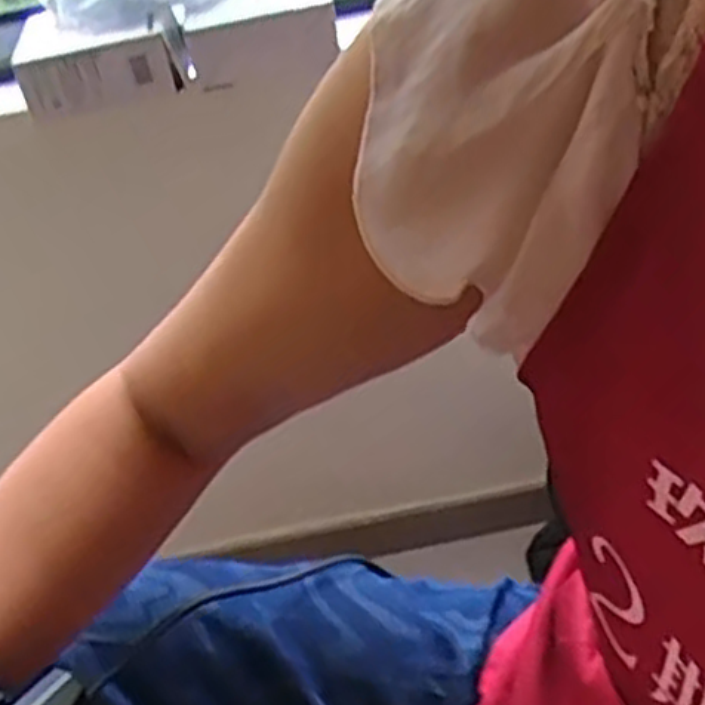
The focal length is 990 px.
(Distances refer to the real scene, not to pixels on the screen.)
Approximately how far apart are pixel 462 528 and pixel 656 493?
0.914 meters

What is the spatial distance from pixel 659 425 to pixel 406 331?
5.59 inches

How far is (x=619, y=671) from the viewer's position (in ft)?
1.205

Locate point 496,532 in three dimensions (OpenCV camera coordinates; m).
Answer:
(0.173, 0.215, 1.190)

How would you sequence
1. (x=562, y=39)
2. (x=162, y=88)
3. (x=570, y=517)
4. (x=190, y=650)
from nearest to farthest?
1. (x=562, y=39)
2. (x=570, y=517)
3. (x=190, y=650)
4. (x=162, y=88)

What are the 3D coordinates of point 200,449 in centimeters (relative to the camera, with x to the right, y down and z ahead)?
(-7.1, 4.6, 46.6)

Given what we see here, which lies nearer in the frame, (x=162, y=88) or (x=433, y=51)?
(x=433, y=51)

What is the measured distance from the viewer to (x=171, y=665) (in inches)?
20.81

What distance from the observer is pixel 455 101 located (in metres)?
0.268

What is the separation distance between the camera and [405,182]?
0.279 meters

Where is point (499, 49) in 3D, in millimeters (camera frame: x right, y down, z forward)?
(38, -79, 258)

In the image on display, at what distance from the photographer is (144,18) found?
2.749 ft

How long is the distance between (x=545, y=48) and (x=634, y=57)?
0.072 feet

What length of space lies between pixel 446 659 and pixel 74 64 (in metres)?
0.534

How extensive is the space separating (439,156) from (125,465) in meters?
0.240

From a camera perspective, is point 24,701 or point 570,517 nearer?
point 570,517

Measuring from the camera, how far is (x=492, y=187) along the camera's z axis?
27.7 centimetres

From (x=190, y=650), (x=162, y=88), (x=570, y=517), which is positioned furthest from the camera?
(x=162, y=88)

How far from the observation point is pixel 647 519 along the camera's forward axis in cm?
29.6

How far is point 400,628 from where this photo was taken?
0.567 meters

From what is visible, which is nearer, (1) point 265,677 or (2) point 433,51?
(2) point 433,51

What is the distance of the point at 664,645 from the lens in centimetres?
31.9

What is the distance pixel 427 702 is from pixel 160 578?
16.5cm
